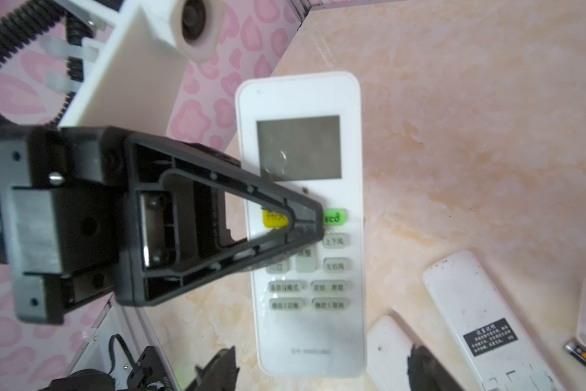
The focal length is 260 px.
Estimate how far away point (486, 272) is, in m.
0.26
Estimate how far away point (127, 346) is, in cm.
50.0
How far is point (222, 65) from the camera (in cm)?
59.1
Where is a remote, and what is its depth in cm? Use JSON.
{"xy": [299, 114], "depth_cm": 10.9}
